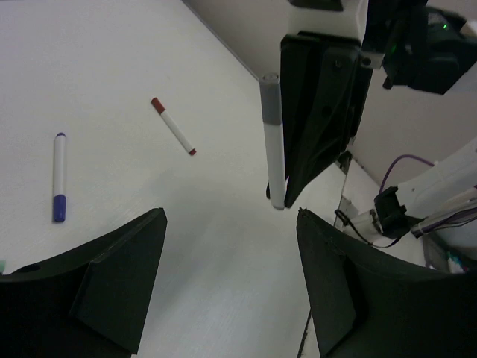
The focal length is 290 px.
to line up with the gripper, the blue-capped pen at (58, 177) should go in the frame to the right.
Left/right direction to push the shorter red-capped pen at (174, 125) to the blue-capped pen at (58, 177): left.
